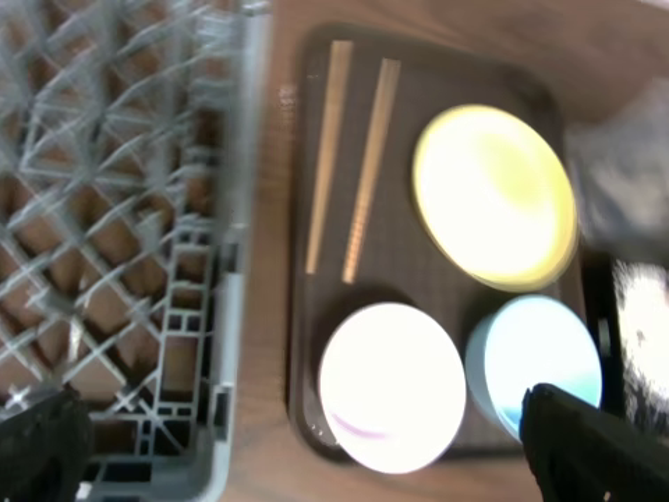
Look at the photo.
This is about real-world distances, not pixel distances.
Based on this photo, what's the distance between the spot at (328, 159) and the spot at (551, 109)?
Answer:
11 inches
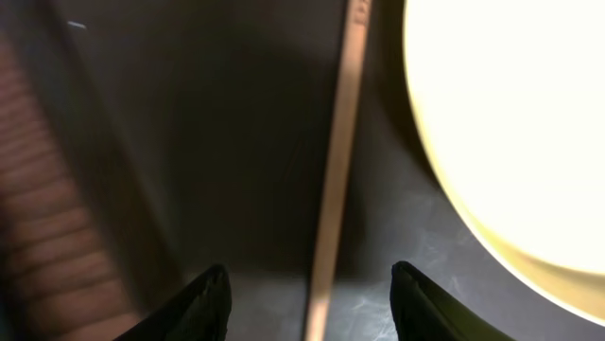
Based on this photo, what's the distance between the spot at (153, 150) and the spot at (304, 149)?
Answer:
2 inches
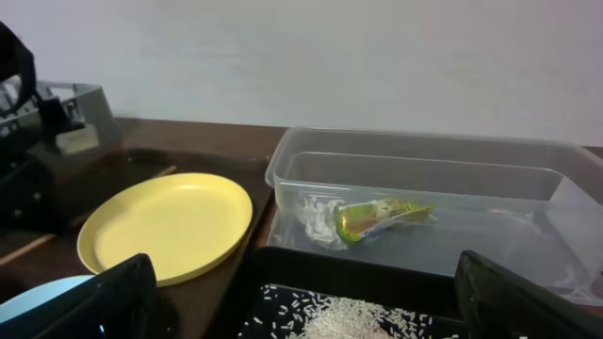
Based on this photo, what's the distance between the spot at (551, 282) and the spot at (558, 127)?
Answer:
14 inches
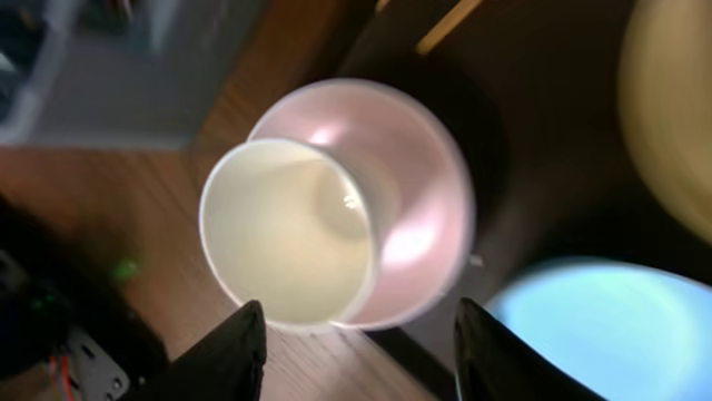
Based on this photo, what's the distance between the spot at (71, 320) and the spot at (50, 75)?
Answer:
9 inches
